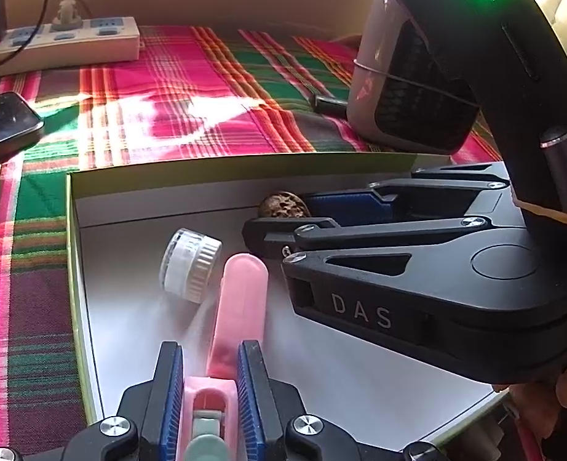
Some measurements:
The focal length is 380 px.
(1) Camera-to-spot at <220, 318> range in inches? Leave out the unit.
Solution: 5.0
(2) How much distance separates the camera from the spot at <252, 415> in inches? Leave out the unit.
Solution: 3.2
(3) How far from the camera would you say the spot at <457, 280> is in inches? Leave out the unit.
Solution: 3.0
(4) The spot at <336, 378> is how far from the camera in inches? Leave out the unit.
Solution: 5.9
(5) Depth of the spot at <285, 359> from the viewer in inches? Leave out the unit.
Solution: 5.9
